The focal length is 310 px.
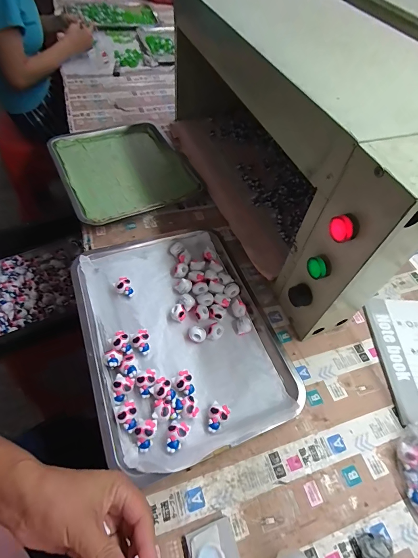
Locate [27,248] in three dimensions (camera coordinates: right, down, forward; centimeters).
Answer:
(-48.9, -8.3, 82.6)

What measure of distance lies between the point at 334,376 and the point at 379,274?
17.2 centimetres

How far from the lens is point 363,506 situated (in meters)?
0.36

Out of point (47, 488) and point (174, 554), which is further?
point (174, 554)

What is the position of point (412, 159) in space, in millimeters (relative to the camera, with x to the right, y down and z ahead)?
(186, -109, 279)

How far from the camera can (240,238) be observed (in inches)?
22.88

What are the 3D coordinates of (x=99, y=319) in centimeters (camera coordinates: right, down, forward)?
(-16.2, 6.1, 45.3)

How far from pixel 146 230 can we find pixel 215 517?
17.55 inches

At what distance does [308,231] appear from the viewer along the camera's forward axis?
1.274ft

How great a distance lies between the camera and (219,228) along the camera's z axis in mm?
601

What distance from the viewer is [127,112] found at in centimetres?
85.7

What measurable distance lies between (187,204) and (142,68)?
0.75 m

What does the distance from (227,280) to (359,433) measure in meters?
0.28

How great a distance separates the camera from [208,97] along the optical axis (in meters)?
0.81

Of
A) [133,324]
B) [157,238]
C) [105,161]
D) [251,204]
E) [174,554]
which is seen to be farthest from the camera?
[105,161]

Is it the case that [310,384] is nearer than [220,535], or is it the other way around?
[220,535]

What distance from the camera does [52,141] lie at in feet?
2.30

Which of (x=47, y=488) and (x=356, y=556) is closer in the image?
(x=47, y=488)

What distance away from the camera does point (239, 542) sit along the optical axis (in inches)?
12.93

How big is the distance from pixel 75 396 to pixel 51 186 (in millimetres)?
1077

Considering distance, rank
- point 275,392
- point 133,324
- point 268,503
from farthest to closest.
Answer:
point 133,324, point 275,392, point 268,503

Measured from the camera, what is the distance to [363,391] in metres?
0.43

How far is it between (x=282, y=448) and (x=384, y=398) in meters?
0.17
